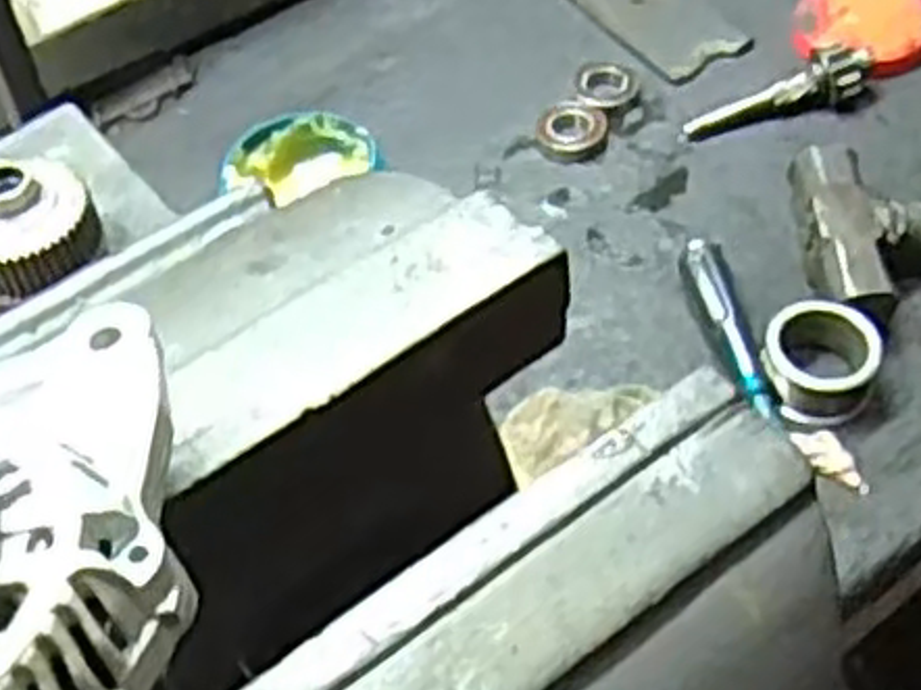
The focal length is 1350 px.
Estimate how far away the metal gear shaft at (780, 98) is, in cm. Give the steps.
Edges: (687, 121), (872, 75)
True size ≈ 11.8 cm
Size in pixels = √((872 - 687)² + (121 - 75)²) = 191 px
Depth = focal length · true size / size in pixels = 1350 · 11.8 / 191 = 83.4 cm
